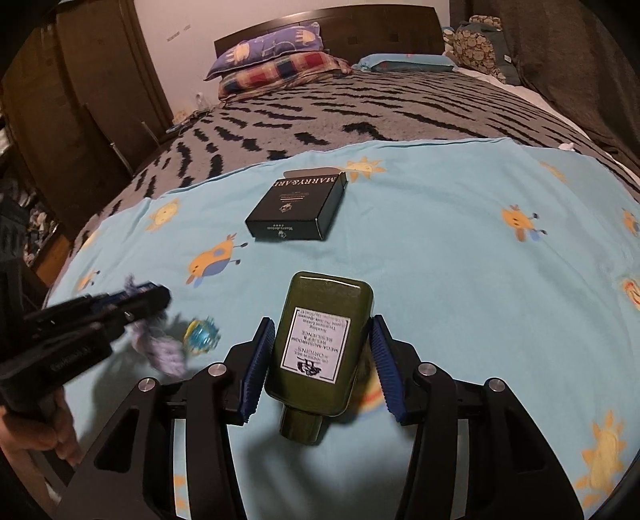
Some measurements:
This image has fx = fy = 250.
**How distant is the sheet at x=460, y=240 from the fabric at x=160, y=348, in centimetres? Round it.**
Straight line: 23 centimetres.

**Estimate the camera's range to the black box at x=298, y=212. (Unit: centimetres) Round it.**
20 centimetres from the camera.

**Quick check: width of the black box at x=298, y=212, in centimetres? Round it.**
Probably around 8 centimetres.

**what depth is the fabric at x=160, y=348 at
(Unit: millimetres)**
Looks like 136 millimetres.

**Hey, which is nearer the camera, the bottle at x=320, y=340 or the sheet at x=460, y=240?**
the bottle

